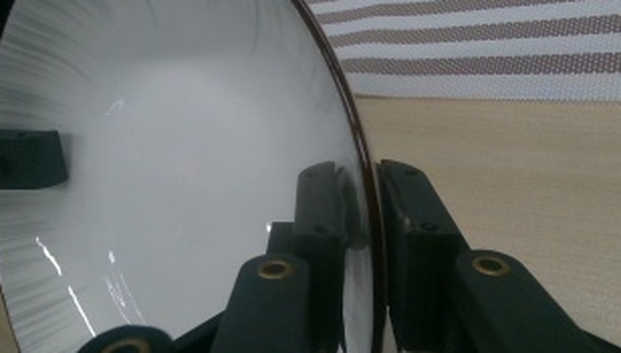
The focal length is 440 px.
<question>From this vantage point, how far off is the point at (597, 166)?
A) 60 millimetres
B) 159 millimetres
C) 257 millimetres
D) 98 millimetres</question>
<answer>B</answer>
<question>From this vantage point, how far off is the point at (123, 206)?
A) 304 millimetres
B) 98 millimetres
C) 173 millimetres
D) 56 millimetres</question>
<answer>C</answer>
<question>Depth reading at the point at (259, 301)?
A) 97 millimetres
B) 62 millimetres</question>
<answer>B</answer>
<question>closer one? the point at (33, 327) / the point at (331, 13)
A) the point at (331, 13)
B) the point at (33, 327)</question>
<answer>B</answer>
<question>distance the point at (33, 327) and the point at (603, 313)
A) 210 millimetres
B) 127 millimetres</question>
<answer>A</answer>
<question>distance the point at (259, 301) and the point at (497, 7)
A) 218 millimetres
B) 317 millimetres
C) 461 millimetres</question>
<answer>A</answer>
